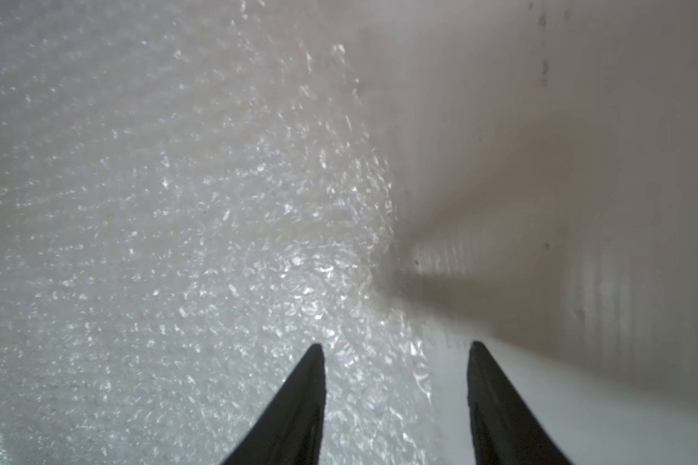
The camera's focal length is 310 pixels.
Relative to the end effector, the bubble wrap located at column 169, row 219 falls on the left.
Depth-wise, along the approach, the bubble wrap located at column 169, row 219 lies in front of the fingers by 5.9cm.
